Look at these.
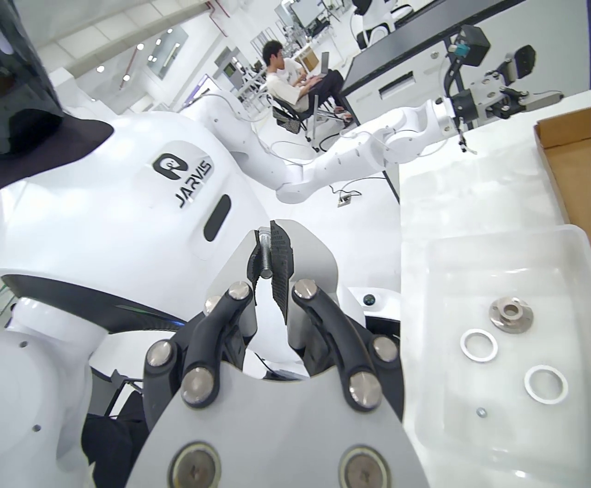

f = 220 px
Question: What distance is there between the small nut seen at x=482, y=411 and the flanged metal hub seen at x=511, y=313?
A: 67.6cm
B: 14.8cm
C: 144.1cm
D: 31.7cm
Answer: B

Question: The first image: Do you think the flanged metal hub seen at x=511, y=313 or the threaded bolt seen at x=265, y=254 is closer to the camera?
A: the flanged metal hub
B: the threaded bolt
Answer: B

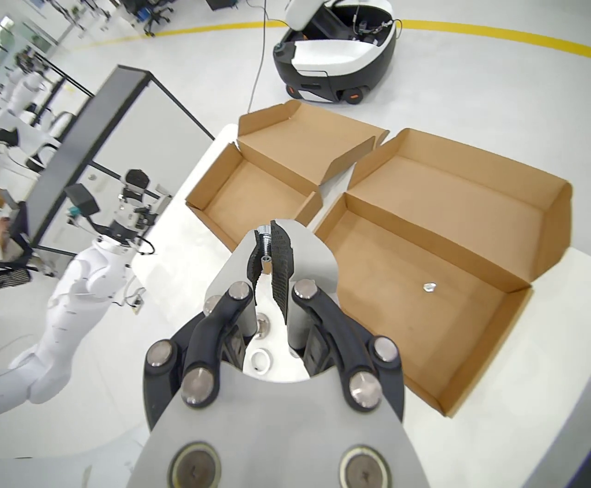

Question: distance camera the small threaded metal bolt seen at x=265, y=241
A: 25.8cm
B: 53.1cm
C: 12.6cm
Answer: C

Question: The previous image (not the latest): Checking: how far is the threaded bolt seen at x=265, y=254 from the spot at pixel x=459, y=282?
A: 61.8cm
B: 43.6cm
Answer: B

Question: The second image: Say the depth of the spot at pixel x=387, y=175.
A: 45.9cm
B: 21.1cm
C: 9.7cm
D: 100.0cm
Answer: A

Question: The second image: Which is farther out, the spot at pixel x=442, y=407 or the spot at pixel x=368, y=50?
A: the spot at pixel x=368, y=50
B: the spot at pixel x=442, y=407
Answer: A

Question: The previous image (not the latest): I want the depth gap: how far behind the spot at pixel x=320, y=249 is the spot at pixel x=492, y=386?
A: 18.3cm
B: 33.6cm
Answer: A

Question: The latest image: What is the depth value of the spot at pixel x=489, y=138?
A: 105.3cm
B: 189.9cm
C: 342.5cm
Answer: A

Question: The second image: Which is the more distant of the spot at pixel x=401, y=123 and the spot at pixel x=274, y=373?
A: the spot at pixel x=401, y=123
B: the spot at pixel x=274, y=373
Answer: A

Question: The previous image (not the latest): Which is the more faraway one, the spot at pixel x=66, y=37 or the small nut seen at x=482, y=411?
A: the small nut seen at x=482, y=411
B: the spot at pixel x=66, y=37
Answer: B

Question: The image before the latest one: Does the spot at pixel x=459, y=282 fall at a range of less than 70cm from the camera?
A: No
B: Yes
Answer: B

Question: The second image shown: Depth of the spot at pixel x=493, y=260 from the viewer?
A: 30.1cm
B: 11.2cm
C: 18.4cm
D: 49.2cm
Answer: A

